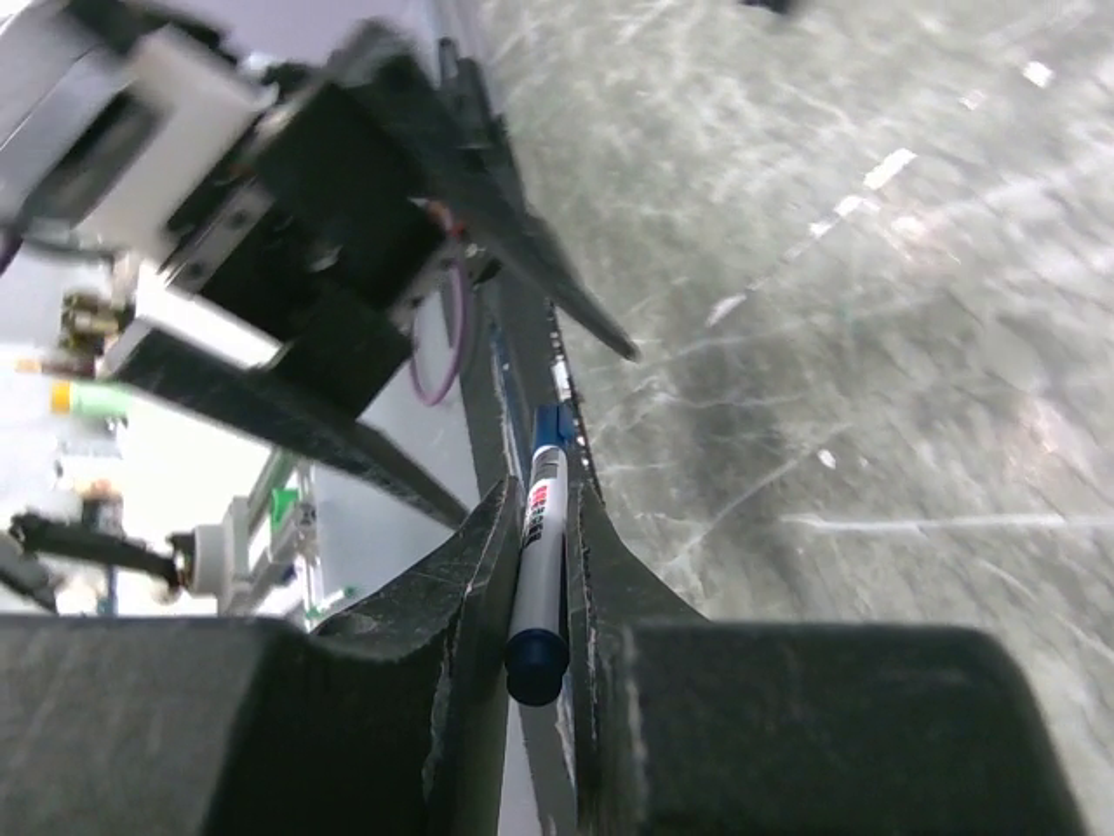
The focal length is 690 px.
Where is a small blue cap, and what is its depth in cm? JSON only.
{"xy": [535, 660], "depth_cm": 10.5}
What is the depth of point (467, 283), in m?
0.513
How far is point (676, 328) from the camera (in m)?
0.338
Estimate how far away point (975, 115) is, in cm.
22.9
